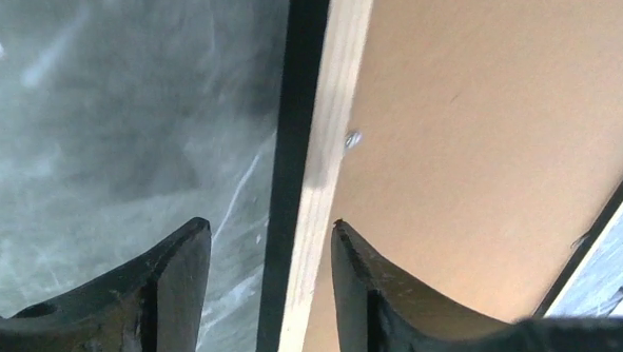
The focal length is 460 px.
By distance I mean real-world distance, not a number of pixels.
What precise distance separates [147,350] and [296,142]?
90 millimetres

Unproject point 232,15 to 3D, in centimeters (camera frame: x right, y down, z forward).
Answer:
(-2.3, -4.6, 13.0)

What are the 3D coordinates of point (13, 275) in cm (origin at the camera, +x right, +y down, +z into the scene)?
(-9.5, 3.2, 13.9)

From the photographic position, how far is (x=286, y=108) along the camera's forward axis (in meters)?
0.156

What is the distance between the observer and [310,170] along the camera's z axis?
159mm

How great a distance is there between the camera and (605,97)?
28.7cm

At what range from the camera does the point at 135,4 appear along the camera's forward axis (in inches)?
4.48

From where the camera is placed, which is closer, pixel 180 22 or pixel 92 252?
pixel 180 22

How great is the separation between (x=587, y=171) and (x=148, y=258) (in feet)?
1.118

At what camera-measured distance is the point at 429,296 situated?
3.39 inches

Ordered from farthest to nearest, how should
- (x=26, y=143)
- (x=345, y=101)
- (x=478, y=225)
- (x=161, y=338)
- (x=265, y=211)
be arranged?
1. (x=478, y=225)
2. (x=265, y=211)
3. (x=345, y=101)
4. (x=26, y=143)
5. (x=161, y=338)

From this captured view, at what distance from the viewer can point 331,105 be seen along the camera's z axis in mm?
148

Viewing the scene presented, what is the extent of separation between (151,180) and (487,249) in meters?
0.254

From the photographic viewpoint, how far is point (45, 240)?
13.8 centimetres

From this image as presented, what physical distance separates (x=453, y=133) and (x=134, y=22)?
15.2 cm

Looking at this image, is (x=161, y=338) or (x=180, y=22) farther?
(x=180, y=22)

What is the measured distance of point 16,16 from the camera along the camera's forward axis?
0.331 ft

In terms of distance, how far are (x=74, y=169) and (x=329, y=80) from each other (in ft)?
0.266

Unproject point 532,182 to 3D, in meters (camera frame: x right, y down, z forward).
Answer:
(0.142, 0.004, 0.300)

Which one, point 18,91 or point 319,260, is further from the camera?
point 319,260

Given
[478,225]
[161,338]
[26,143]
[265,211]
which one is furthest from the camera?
[478,225]

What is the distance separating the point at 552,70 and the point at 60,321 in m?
0.243

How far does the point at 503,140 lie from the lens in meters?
0.247
